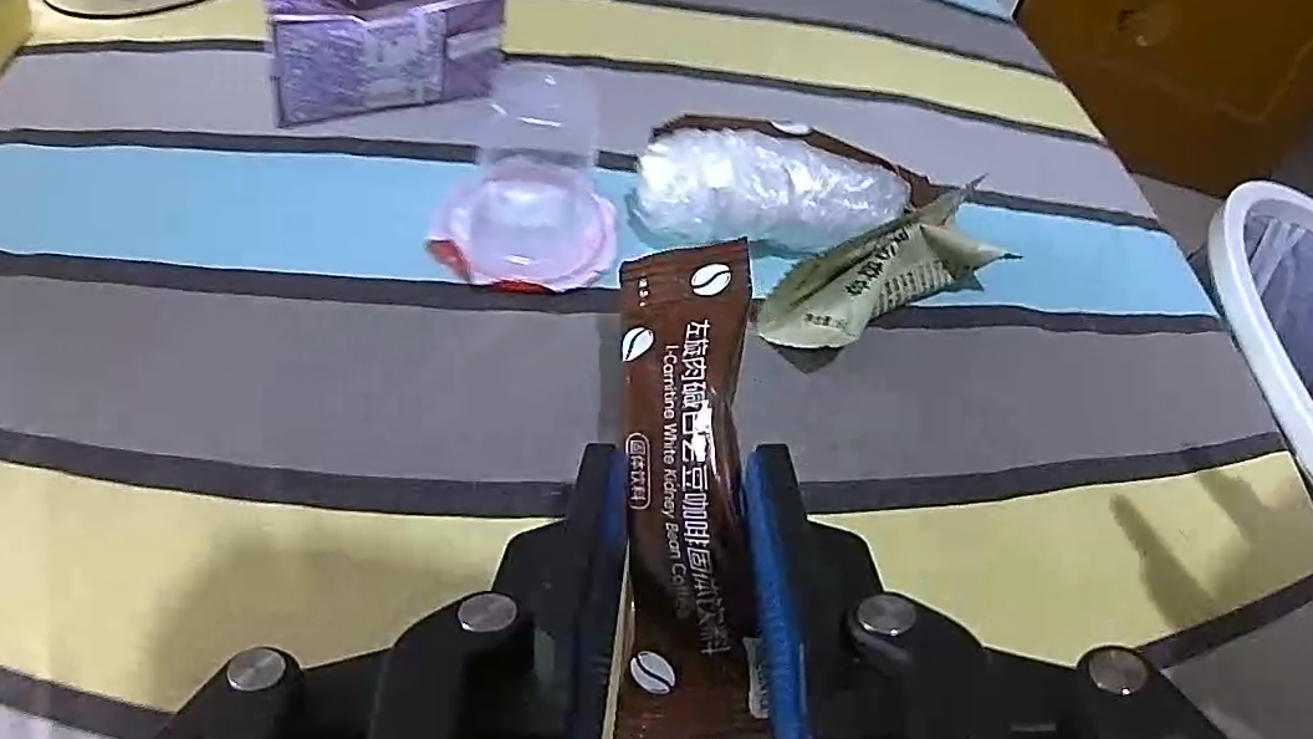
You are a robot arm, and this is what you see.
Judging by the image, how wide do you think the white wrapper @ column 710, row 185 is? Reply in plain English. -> I'd estimate 28mm.
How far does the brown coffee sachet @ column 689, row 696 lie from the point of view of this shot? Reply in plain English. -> It's about 99mm away.
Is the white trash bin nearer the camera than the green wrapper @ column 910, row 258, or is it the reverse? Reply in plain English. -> The green wrapper sits closer.
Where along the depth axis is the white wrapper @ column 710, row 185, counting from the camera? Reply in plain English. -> Around 182mm.
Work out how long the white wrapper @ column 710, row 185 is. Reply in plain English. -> It's about 70mm long.
